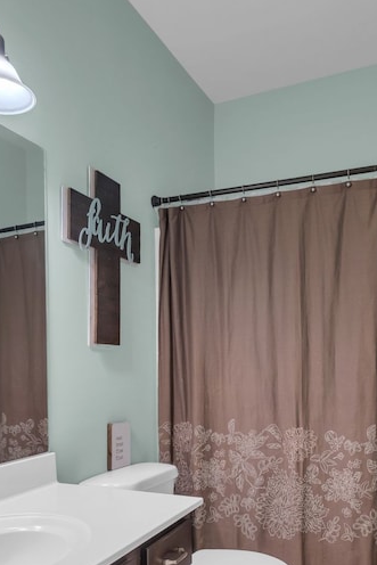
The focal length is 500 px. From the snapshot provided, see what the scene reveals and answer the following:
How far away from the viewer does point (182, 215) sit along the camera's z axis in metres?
2.36

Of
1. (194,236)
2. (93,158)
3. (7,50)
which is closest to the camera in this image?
(7,50)

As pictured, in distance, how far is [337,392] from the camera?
6.54ft

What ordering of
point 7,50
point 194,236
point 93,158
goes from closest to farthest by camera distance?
point 7,50
point 93,158
point 194,236

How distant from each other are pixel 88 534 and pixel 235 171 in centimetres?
224

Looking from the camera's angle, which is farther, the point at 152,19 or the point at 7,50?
the point at 152,19

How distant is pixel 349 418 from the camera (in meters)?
1.96

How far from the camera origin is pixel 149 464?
1955 mm

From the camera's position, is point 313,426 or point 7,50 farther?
point 313,426

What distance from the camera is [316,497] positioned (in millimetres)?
1953

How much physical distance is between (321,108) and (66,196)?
1.56 m

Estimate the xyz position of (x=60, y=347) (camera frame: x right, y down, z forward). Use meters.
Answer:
(-0.43, 0.23, 1.71)

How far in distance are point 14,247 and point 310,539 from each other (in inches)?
63.0

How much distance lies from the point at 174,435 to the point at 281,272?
874 mm

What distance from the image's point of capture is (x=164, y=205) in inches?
94.4

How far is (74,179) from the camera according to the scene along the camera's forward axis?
186cm

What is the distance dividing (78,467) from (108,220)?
0.93m

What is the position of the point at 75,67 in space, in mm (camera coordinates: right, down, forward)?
(-395, -737, 1932)

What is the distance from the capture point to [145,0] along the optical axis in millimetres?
2292

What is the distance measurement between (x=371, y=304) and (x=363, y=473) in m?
0.68

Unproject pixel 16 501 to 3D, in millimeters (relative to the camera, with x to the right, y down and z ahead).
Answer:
(-484, 620, 1351)

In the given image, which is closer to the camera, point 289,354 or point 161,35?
point 289,354

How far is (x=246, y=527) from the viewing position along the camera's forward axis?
2048 mm
